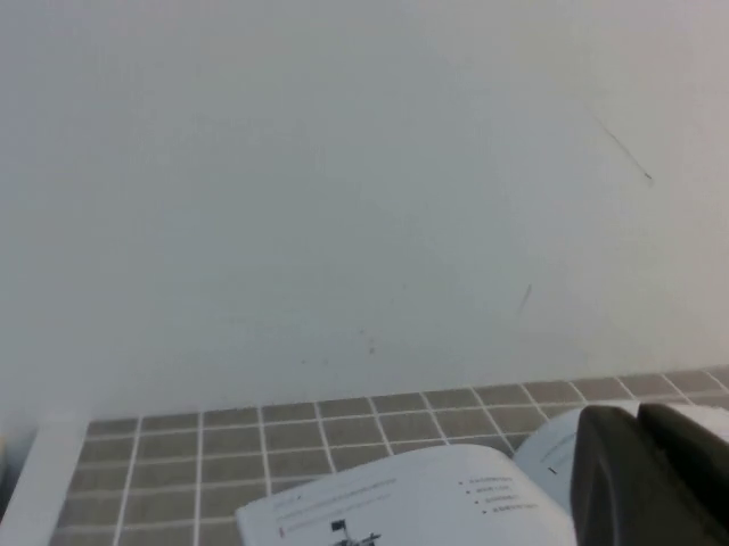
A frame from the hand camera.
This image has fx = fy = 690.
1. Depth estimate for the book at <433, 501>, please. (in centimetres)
The distance between the lens and the book at <433, 501> is 46.5 cm.
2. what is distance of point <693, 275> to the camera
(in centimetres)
Point <693, 275> has a depth from the camera of 66.3 cm.
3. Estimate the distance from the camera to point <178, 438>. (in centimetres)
Point <178, 438> lies at roughly 55.6 cm from the camera.
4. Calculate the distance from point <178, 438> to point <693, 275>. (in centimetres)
Point <178, 438> and point <693, 275> are 49.4 cm apart.
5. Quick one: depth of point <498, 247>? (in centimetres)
The range from the camera to point <498, 247> is 60.5 cm.
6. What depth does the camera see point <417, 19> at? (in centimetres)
Measured from the camera, point <417, 19> is 51.0 cm away.
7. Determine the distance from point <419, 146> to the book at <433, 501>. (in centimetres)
Measured in 3D, the distance from point <419, 146> to the book at <433, 501> is 27.1 cm.
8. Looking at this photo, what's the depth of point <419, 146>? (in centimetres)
Judging by eye, point <419, 146> is 55.1 cm from the camera.
